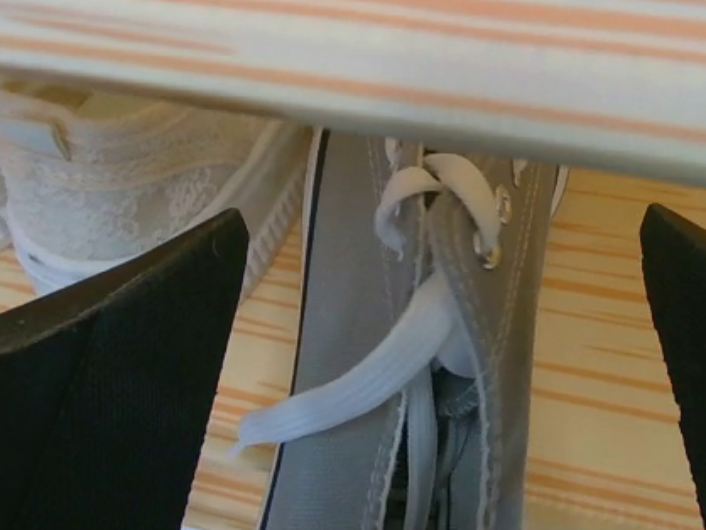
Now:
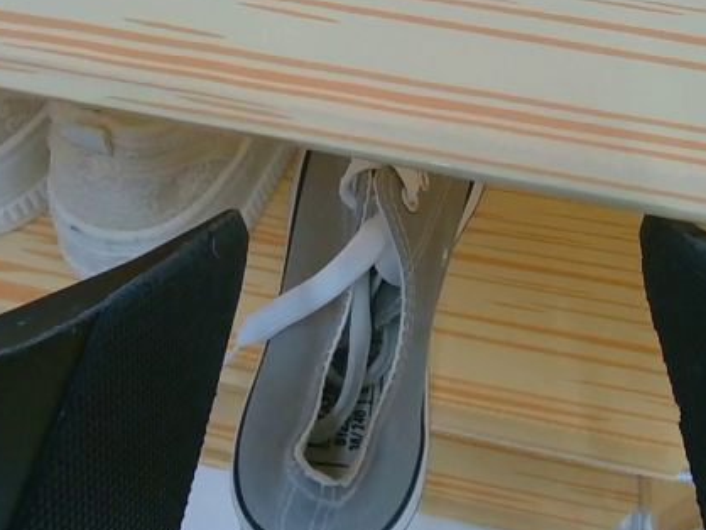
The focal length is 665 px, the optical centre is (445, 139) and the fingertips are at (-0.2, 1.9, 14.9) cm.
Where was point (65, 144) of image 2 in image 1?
[8, 146]
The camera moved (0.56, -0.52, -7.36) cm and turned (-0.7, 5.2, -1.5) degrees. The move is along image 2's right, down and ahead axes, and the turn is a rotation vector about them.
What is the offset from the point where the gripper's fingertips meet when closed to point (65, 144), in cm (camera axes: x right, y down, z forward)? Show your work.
In image 1: (8, 146)
Lens distortion: small
With the camera's turn undone = (8, 146) rotated by (0.7, -5.2, 1.5) degrees = (-84, 125)
Disparity in x = -84 − 65 = -149 px
Pixels from centre = -84 − 445 = -529 px
Depth = (focal length × move right − pixels from centre × move ahead) ÷ disparity = (665 × 0.56 − (-529) × (-7.36)) ÷ (-149) = (372.4 − 3893.44) ÷ (-149) = -3521.04 ÷ (-149) = 23.6 cm
Right of the camera ≈ -13.7 cm
Down from the camera ≈ 0.2 cm
Offset = (right, down, depth) − fingertips = (-13.7, 0.2, 23.6) − (-0.2, 1.9, 14.9) = (-13.5, -1.7, 8.7) cm
Would the fingertips close on that exact spot? no
